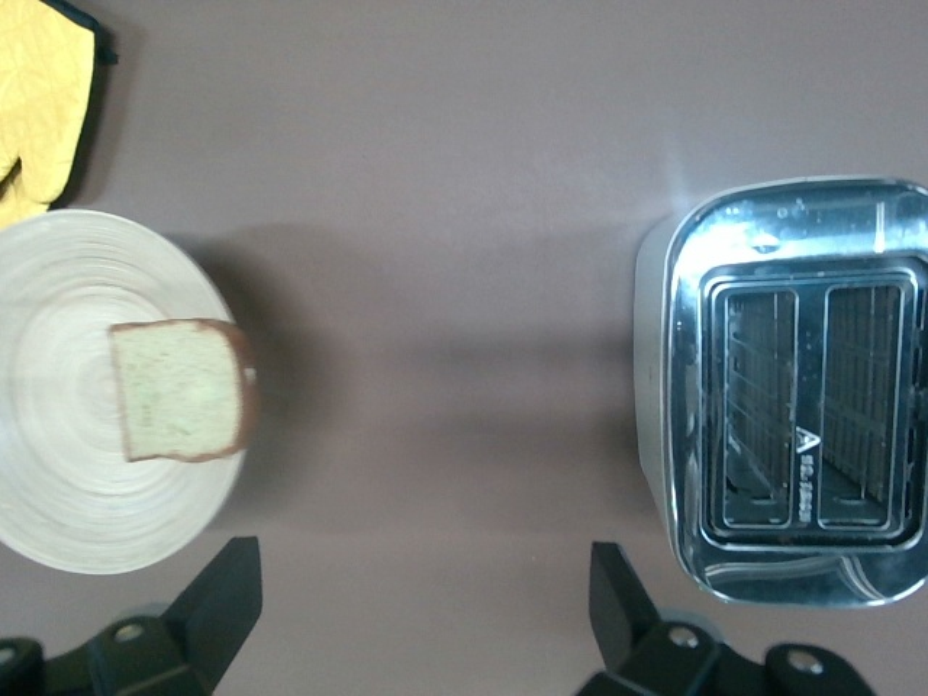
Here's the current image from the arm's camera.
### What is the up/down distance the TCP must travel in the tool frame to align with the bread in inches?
Up by 0.5in.

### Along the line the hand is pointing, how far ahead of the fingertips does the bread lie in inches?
11.0in.

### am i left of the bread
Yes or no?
No.

